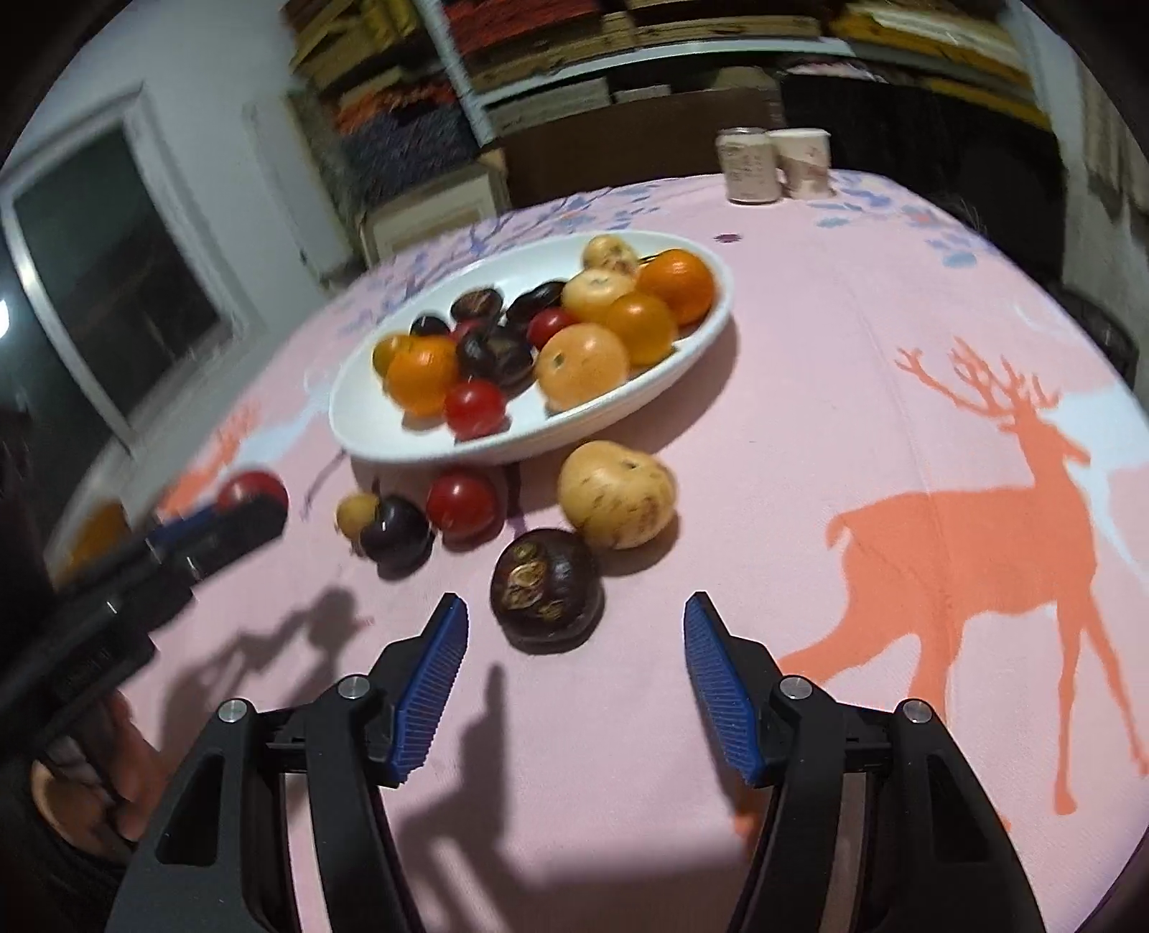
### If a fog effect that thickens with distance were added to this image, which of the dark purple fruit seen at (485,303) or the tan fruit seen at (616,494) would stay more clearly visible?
the tan fruit

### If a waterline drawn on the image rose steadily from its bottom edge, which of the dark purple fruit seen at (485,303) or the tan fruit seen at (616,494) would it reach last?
the dark purple fruit

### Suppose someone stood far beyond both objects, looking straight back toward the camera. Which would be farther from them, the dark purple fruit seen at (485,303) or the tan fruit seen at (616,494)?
the tan fruit

